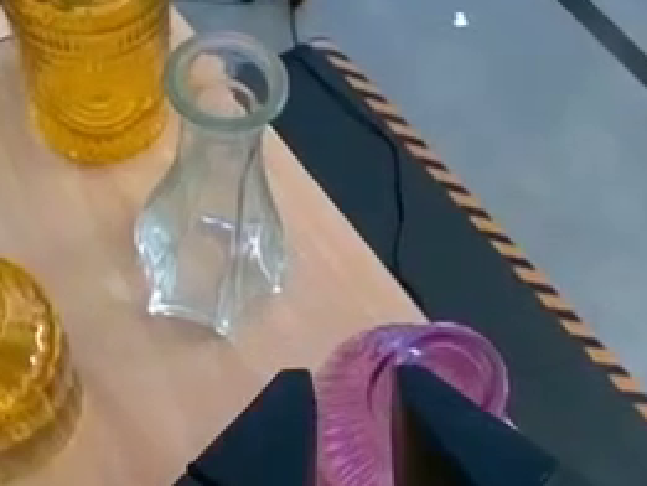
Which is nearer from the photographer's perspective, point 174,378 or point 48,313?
point 48,313

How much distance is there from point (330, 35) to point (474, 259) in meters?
0.585

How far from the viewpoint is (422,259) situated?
4.888 feet

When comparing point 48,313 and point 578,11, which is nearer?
point 48,313

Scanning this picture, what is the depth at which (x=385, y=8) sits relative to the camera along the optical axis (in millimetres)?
1796

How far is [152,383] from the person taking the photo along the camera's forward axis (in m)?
0.315

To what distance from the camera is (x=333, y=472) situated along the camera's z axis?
0.778ft

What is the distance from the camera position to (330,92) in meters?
1.632

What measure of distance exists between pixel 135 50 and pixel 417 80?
4.809 feet

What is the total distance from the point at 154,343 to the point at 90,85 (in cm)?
10.6

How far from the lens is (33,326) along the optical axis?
0.767 ft

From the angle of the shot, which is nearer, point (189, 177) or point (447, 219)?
point (189, 177)

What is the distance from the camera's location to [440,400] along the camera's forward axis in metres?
0.093

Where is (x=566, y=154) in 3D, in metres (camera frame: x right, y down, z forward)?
(0.501, -0.181, 1.696)

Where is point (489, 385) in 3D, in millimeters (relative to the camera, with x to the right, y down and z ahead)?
(43, 37, 208)

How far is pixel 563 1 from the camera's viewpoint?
1.904 m

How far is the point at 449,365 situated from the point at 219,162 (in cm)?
9.9

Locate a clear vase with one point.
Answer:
[211,189]
